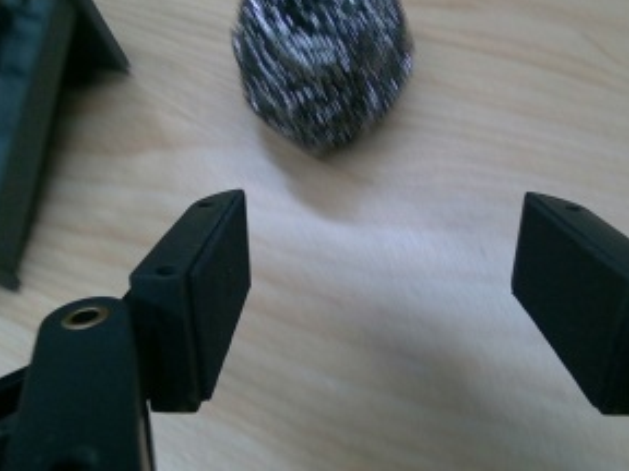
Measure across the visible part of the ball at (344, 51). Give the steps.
True span ≈ 5.5 cm
Endpoints: (234, 51), (411, 51)
Span in pixels = 411 - 234 = 177 px
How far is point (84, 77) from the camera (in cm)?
18.9
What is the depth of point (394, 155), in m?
0.17
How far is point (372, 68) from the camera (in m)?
0.14
